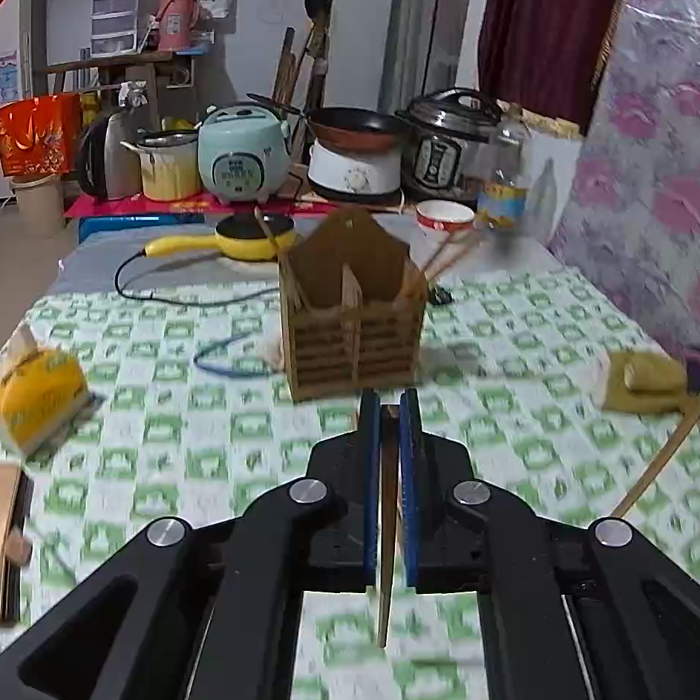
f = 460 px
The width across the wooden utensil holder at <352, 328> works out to 0.149 meters.
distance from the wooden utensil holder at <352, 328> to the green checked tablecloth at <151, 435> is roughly 0.240 meters
